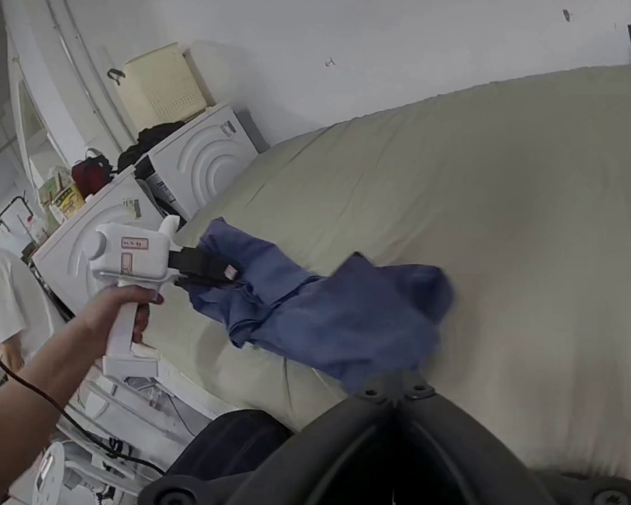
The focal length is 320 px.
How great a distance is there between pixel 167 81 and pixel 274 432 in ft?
5.889

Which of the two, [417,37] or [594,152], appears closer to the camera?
[594,152]

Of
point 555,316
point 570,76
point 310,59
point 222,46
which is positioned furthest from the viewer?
point 222,46

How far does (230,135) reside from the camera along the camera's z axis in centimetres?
156.6

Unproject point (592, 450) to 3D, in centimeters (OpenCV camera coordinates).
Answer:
(19.7, 16.0, 14.6)

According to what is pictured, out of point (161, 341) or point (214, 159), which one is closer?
point (161, 341)

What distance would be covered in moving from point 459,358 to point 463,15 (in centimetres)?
113.9

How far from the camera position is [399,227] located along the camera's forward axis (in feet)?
1.623

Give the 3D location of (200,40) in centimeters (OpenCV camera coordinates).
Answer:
(-71.8, -116.4, 149.9)

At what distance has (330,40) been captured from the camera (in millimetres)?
1159

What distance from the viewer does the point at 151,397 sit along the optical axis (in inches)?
55.33

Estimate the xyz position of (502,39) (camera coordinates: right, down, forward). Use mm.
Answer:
(609, -751, 802)

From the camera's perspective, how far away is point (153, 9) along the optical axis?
4.885 feet

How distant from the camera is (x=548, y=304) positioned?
25.7 centimetres

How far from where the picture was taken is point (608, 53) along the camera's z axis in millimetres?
595

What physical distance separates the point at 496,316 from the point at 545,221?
6.28 inches

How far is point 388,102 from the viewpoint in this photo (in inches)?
48.41

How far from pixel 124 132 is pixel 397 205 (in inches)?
85.06

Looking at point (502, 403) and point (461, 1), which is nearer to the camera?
point (502, 403)

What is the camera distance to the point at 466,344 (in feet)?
0.933

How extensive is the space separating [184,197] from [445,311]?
1.329 metres

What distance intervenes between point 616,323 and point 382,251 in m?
0.335

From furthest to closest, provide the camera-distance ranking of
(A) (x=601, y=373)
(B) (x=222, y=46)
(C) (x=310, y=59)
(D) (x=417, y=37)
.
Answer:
(B) (x=222, y=46) → (C) (x=310, y=59) → (D) (x=417, y=37) → (A) (x=601, y=373)
